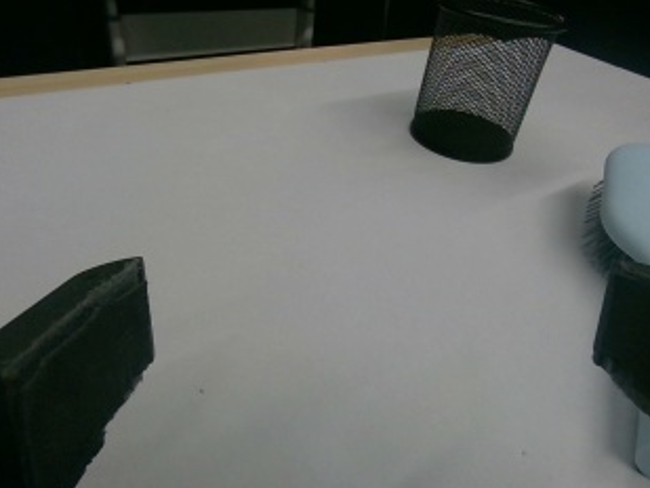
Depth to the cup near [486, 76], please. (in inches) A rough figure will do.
12

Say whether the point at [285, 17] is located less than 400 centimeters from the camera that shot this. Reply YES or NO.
YES

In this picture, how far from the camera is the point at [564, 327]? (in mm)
222

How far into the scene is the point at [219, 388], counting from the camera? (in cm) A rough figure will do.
17

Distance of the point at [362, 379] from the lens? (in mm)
184

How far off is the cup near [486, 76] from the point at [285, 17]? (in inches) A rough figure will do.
70

